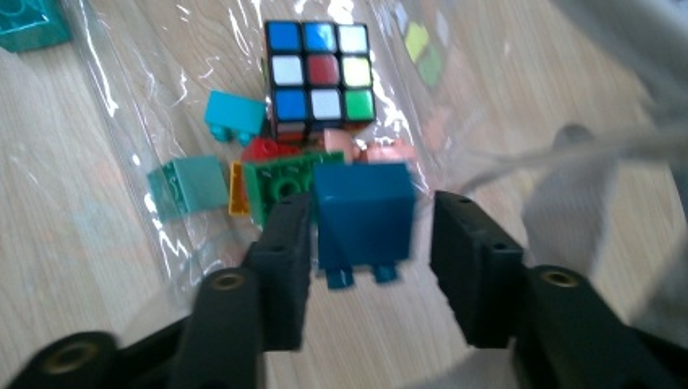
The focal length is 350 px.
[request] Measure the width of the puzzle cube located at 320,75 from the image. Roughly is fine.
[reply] 0.05 m
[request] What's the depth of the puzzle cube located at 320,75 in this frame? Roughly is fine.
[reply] 0.19 m
